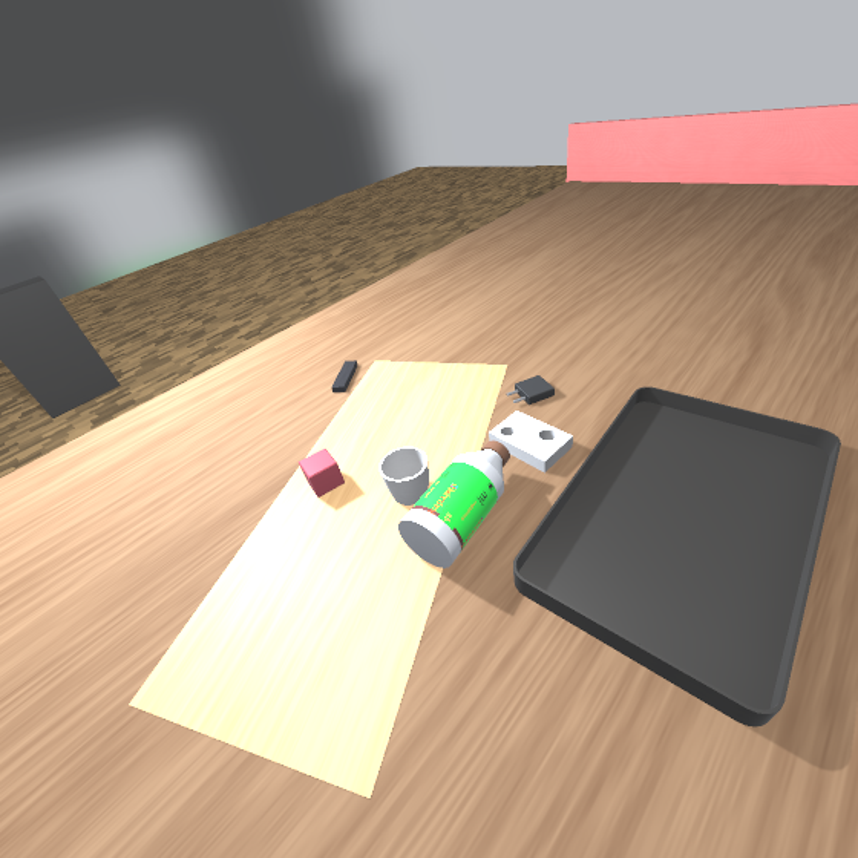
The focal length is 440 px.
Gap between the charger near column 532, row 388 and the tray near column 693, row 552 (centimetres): 9
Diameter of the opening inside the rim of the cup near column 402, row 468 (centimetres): 5
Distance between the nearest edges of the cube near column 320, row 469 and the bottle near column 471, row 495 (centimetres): 12
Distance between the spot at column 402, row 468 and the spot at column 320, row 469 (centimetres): 9
